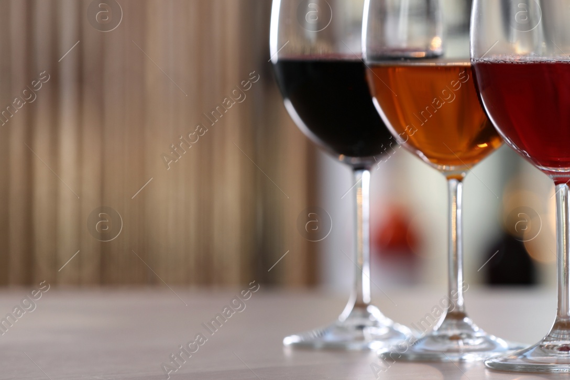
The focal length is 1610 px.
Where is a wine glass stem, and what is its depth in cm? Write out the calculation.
Position in the image: (455, 248)
Edge pixels: (455, 176), (455, 318)
Apparent size = 318 - 176 = 142 px
True size ≈ 6.9 cm
Depth = focal length · true size / apparent size = 1610 · 6.9 / 142 = 78.2 cm
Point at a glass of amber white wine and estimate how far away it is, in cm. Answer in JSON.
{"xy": [430, 85], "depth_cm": 79.3}
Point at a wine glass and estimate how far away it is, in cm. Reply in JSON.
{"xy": [561, 74], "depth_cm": 71.7}
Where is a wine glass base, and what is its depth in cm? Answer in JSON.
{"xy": [565, 355], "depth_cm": 70.6}
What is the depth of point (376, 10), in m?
0.81
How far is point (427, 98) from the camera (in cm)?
79.5
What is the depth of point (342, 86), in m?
0.87
